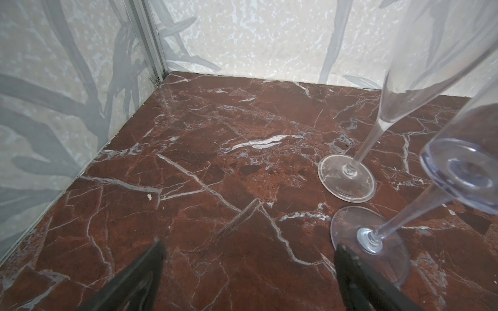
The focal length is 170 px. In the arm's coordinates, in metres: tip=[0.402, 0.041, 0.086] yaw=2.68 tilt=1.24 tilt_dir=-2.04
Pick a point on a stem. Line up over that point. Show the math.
Stem: at (434, 197)
Going straight down, the gripper lands at: (244, 285)
Gap right in the image ≈ 0.109 m
Gap up in the image ≈ 0.024 m
Image right, in the arm's axes = (cos(yaw), sin(yaw)) = (cos(2.68), sin(2.68)) = (-0.895, 0.445)
Image up, in the arm's axes = (-sin(yaw), cos(yaw)) = (-0.445, -0.895)
Move = gap right * image right + gap up * image up = 0.109 * (-0.895, 0.445) + 0.024 * (-0.445, -0.895) = (-0.108, 0.027) m
Goal = tip + move = (0.402, 0.041) + (-0.108, 0.027) = (0.294, 0.068) m
Length of the move = sqrt((-0.108)^2 + 0.027^2) = 0.111 m
Lined up already (within 0.02 m)? 0.111 >= 0.02, so no
